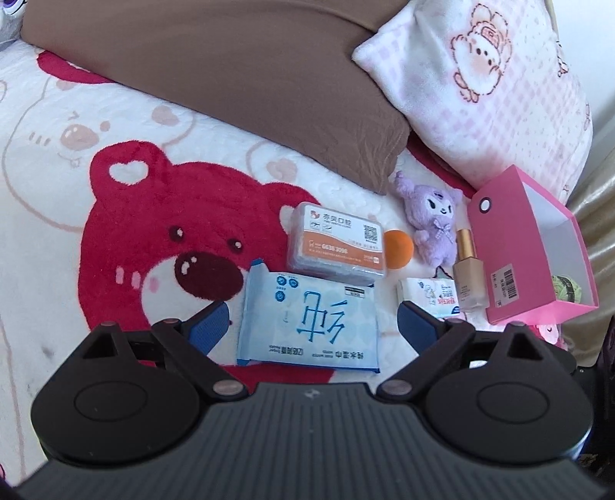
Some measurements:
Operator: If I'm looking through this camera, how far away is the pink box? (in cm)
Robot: About 27.3 cm.
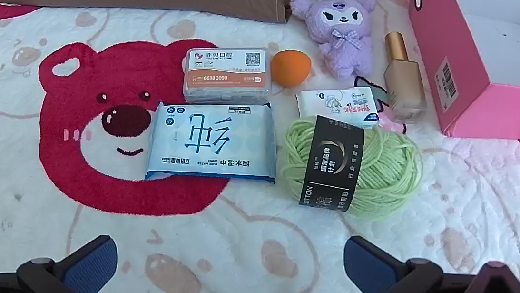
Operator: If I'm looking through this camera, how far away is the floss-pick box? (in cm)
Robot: About 35.5 cm.
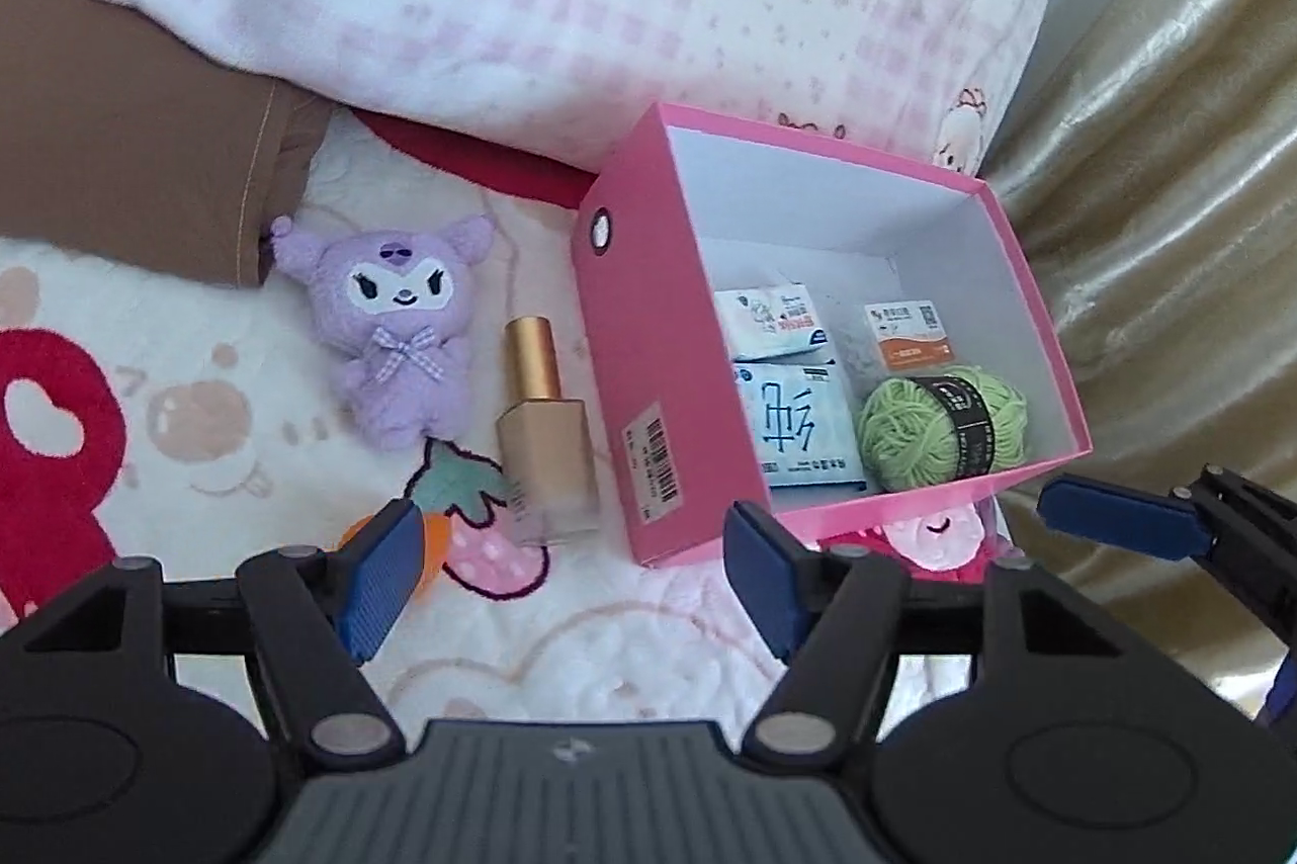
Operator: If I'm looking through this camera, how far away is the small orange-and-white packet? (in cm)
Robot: About 47.1 cm.
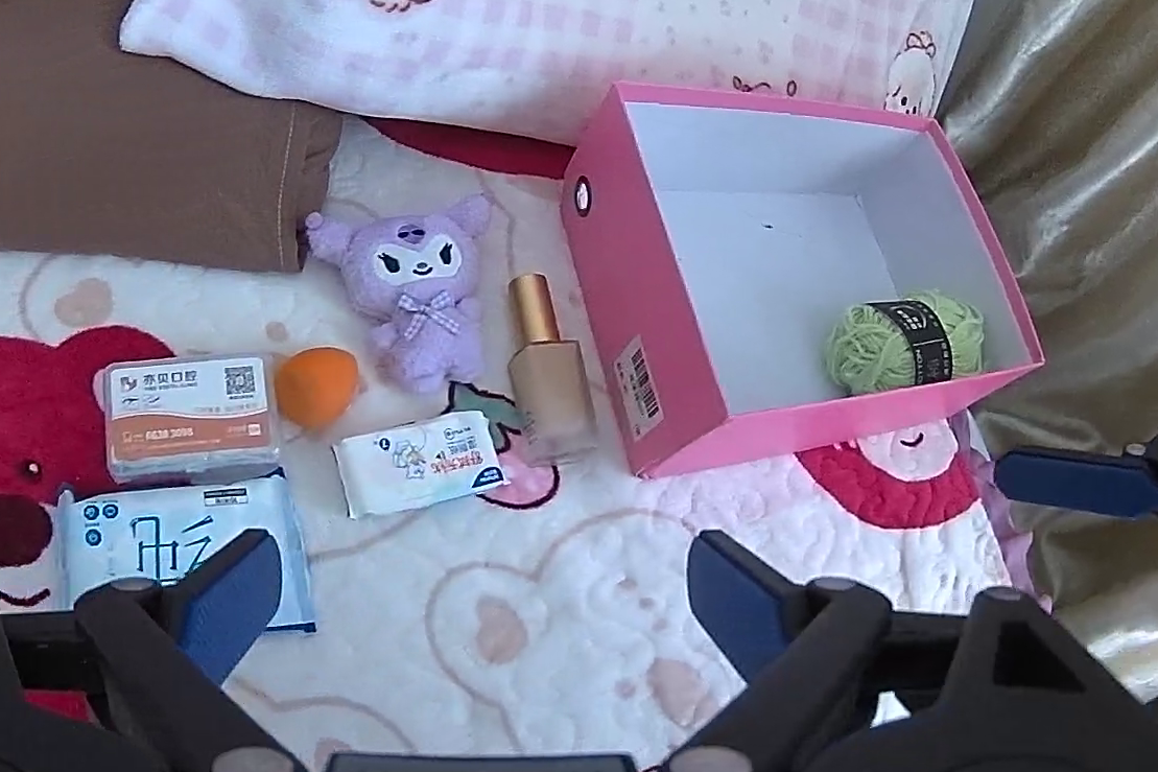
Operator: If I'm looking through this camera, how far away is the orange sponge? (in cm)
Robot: About 39.1 cm.
